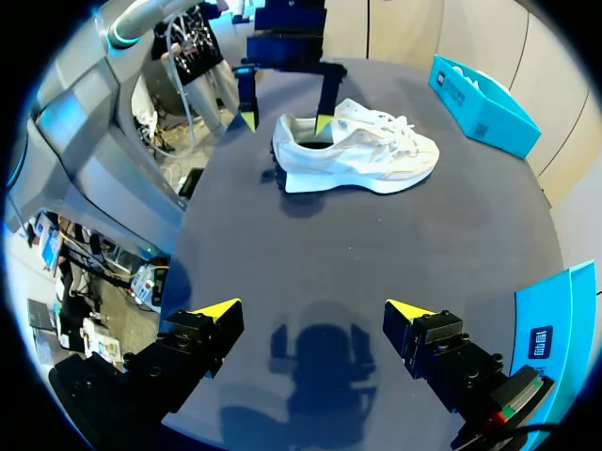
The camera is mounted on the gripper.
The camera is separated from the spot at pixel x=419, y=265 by 10.1 in.
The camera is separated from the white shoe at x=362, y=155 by 9.9 in.
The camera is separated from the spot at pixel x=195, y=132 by 69.2 in.
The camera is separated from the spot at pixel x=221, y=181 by 13.9 in.
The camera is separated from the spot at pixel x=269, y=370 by 8.4 in.
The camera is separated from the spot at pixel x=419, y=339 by 2.6 in.
